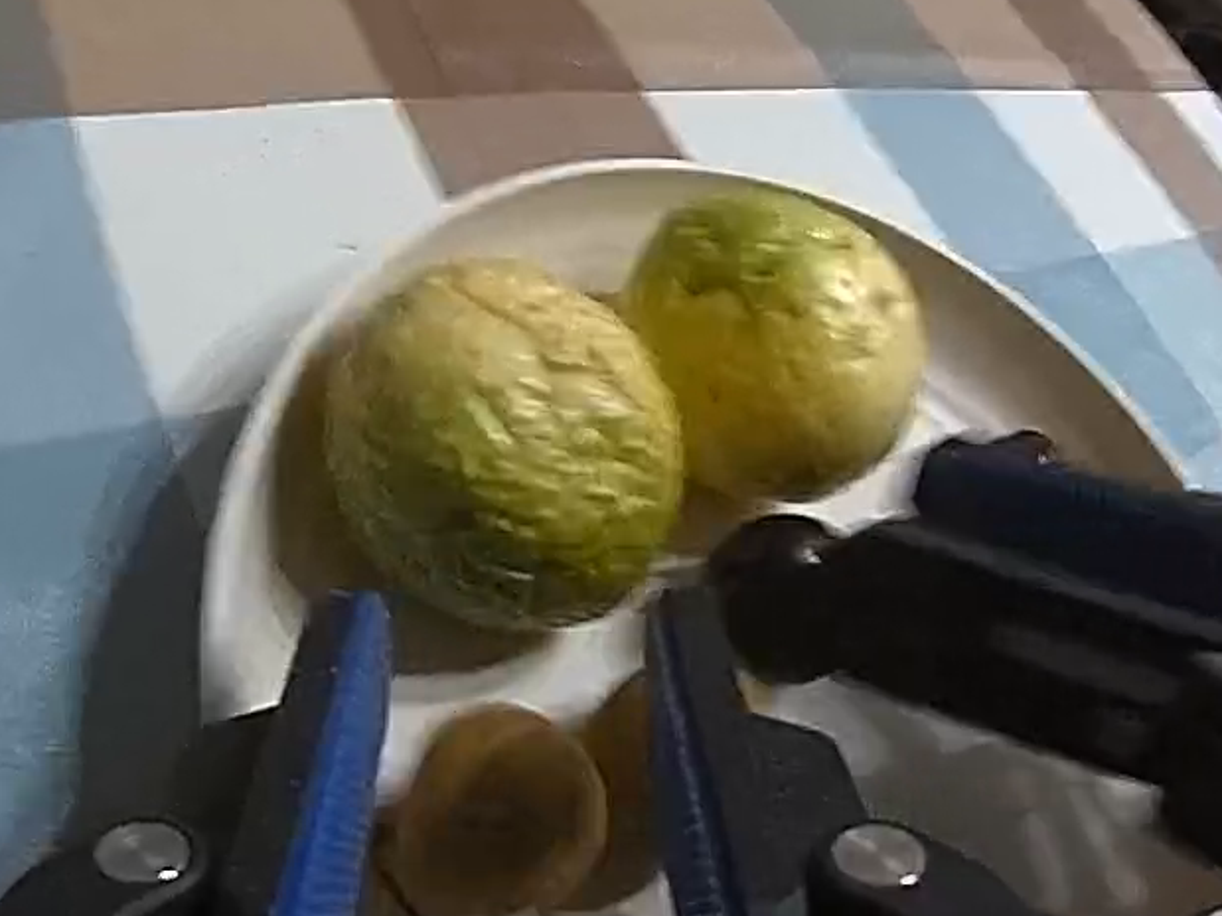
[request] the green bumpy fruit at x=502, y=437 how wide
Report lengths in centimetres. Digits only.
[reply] 5.0
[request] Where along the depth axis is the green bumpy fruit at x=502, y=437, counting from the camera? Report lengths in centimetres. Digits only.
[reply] 16.3
